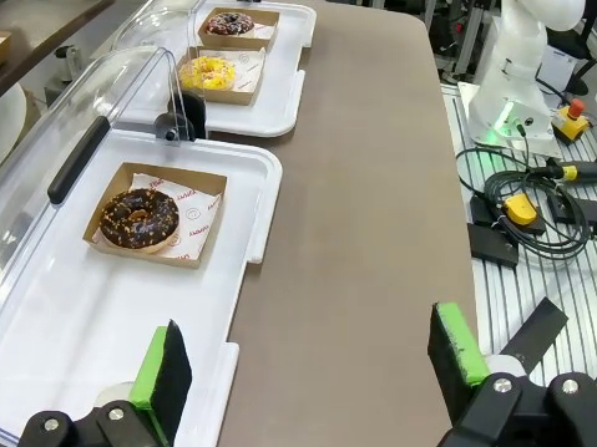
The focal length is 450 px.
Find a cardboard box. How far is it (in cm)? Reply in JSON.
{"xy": [208, 183], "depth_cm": 56.2}
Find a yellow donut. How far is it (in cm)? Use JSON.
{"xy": [206, 71], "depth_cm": 72.9}
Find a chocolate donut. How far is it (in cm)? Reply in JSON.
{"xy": [138, 221], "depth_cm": 50.5}
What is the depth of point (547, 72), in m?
1.87
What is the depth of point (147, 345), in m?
0.43
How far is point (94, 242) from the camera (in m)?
0.48
